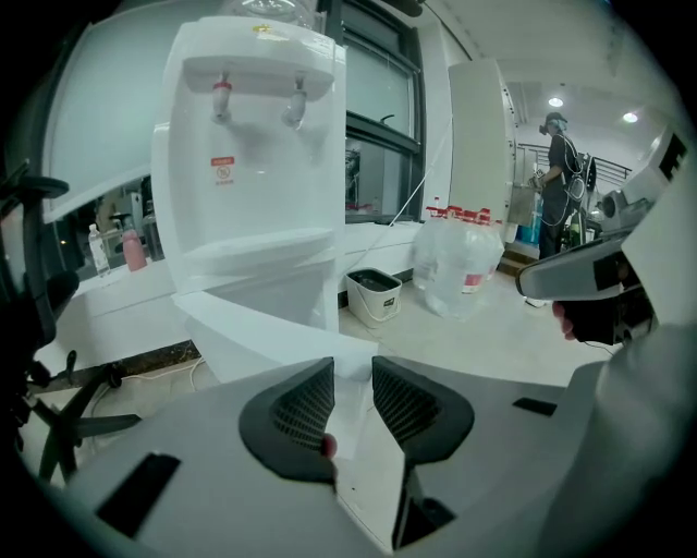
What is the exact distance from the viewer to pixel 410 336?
2.098 feet

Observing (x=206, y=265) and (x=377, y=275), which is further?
(x=377, y=275)

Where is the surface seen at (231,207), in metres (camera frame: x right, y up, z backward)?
(-0.176, 0.105, -0.203)

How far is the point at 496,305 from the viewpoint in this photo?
2.681ft

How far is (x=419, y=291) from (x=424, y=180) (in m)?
0.969

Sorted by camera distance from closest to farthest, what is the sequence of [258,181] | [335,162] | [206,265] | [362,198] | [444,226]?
1. [206,265]
2. [258,181]
3. [335,162]
4. [444,226]
5. [362,198]

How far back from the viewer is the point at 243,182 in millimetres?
201

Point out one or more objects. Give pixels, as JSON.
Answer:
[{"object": "water dispenser", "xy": [252, 165]}, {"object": "door", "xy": [263, 328]}]

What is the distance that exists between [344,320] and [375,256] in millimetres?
365

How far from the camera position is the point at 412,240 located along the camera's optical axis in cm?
99.6

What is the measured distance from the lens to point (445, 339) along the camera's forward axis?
61.3 cm

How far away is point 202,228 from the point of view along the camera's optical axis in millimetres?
185

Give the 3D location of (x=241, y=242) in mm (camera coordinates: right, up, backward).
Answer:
(-154, 51, -207)

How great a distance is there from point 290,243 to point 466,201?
133.8cm

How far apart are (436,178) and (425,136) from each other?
0.396 meters

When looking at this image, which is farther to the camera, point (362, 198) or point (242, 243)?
point (362, 198)

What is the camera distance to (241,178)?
196 millimetres

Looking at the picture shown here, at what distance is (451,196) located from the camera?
109.1cm
